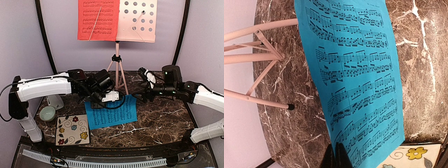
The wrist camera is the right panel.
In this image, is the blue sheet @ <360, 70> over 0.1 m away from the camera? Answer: Yep
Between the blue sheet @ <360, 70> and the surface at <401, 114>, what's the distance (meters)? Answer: I'd say 0.141 m.
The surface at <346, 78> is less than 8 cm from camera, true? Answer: Nope
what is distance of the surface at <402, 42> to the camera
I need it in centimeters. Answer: Depth: 18.9 cm.
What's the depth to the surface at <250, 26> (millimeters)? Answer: The camera is 425 mm from the surface at <250, 26>.
